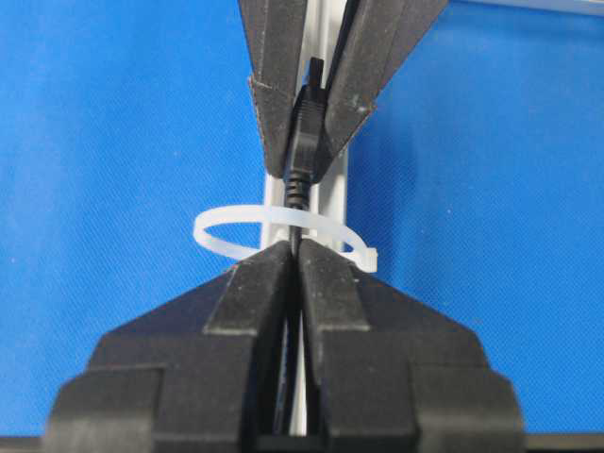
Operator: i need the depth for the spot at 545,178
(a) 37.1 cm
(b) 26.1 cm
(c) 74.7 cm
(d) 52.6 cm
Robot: b
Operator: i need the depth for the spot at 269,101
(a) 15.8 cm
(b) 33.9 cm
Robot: a
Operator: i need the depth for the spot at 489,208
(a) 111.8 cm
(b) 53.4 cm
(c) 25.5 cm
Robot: c
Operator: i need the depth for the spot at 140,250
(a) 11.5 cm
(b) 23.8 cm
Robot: b
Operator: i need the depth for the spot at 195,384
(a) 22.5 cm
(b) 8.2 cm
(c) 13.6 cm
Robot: b
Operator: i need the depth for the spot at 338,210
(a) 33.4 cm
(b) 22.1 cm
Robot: b
